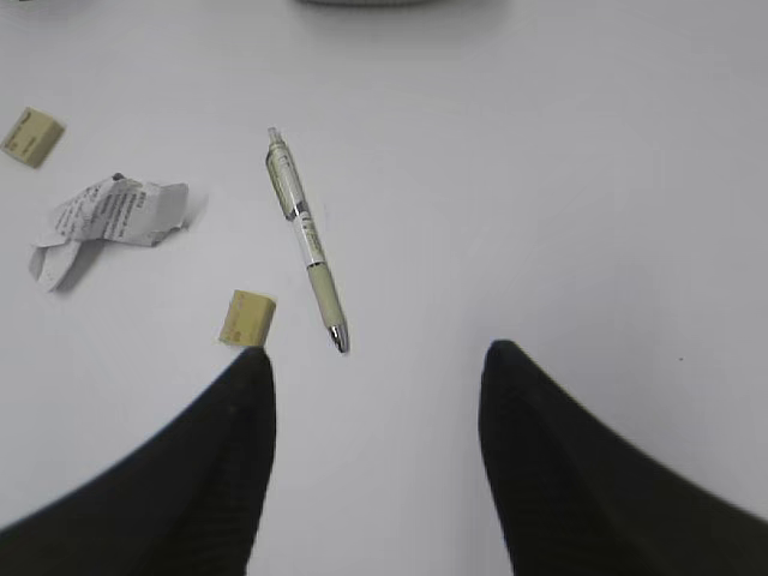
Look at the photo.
Query: From the camera's perspective, should a hand pushing the eraser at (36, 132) sideways toward the gripper start on its left or right side? Format: JSON
Result: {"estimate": "left"}
Query: If you ran np.fliplr on the photo, which side would the eraser appear on, right or left? Format: JSON
Result: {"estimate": "right"}
